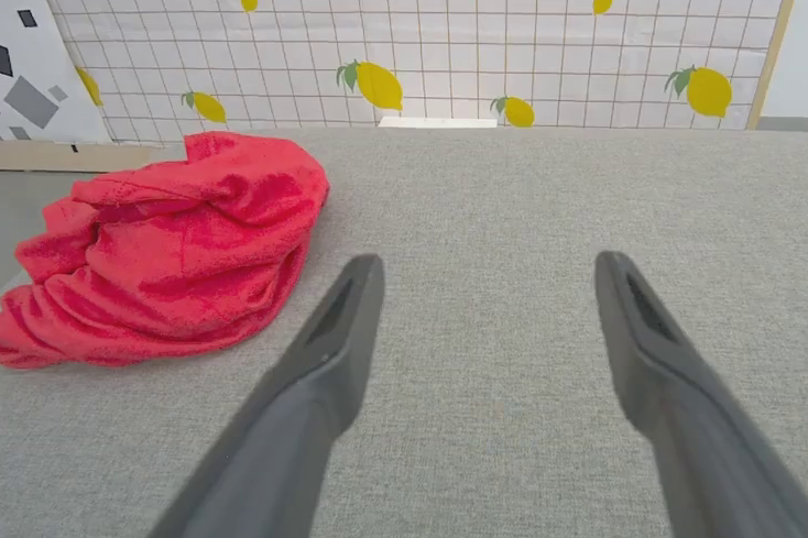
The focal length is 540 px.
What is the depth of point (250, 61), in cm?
98.6
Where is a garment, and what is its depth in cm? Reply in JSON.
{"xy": [166, 248], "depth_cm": 27.3}
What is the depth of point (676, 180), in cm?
40.0
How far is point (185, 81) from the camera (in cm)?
102.1
